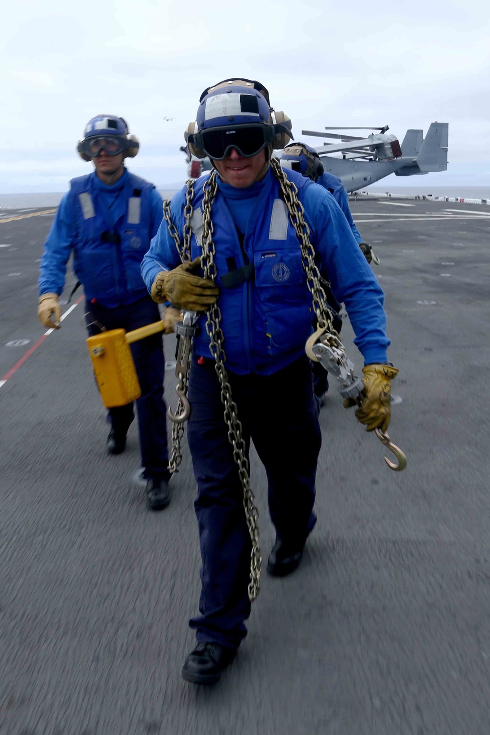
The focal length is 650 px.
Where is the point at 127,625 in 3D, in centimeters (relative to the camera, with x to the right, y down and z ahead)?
(-50, 110, 279)

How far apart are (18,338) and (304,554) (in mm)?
6492

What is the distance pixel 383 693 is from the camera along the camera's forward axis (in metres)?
2.33

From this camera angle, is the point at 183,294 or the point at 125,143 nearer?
the point at 183,294

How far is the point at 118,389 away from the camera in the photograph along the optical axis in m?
2.64

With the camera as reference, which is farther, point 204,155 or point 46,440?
point 46,440

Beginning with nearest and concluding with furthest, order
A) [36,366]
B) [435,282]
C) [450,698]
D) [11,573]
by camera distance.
1. [450,698]
2. [11,573]
3. [36,366]
4. [435,282]

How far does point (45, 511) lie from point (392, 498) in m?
2.07

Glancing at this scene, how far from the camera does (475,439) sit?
15.5ft

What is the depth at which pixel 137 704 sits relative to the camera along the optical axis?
2338mm

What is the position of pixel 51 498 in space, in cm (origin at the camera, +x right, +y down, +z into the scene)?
(-121, 82, 407)

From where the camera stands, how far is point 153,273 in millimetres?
2654

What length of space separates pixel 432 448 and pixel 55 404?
3338 millimetres

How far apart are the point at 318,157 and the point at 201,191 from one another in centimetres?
249

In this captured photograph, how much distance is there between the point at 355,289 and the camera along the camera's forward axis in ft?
8.23

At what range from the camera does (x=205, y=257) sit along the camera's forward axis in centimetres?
241

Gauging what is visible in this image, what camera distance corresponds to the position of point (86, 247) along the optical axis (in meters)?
3.89

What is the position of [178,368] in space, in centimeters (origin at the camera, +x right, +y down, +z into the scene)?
(-27, 0, 262)

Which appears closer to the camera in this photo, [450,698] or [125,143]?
[450,698]

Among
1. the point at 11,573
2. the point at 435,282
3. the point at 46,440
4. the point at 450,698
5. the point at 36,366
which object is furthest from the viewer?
the point at 435,282

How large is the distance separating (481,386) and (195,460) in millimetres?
4092

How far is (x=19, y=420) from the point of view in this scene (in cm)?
554

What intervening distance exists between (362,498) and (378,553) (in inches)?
24.7
